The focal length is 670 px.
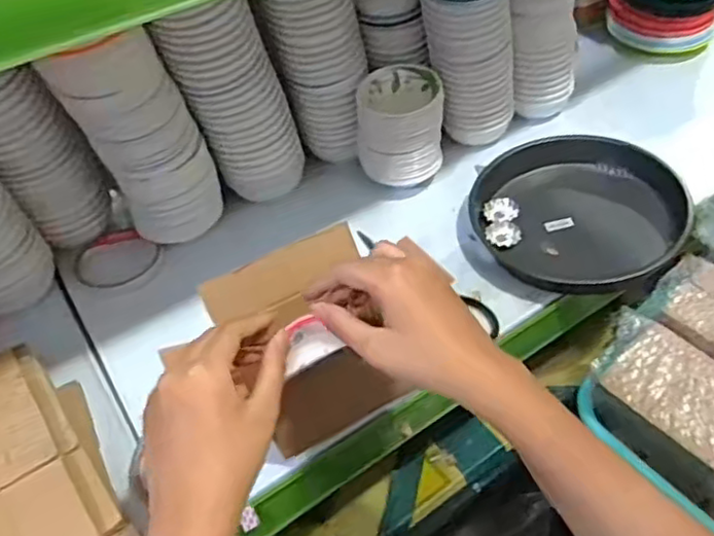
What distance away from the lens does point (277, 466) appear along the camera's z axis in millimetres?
529

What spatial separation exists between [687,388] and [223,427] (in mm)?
395

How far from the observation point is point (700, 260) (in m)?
0.626

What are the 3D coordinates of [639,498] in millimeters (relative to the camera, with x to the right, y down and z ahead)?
(174, 141, 383)

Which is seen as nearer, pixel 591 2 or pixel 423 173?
pixel 423 173

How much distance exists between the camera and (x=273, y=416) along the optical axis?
415 mm

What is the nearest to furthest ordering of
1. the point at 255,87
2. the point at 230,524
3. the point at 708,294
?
the point at 230,524
the point at 708,294
the point at 255,87

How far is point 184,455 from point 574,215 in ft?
1.507

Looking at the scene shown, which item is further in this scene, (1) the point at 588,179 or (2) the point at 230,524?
(1) the point at 588,179

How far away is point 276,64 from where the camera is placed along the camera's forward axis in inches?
27.40

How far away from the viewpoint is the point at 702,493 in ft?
1.807

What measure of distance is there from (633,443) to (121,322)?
0.515m

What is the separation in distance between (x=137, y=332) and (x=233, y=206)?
0.163 m

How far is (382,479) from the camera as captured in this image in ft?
2.102

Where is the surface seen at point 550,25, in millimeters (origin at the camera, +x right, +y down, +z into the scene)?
(219, -270, 723)

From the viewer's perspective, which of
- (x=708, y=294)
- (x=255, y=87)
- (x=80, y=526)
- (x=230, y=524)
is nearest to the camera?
(x=230, y=524)

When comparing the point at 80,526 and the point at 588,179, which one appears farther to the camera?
the point at 588,179

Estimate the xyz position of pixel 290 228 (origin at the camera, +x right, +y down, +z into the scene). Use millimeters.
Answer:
(-67, -43, 775)

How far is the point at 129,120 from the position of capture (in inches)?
25.06

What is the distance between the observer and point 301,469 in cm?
54.4

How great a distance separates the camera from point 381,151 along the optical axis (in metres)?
0.716

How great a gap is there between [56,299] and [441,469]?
1.359 ft

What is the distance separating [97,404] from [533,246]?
423mm
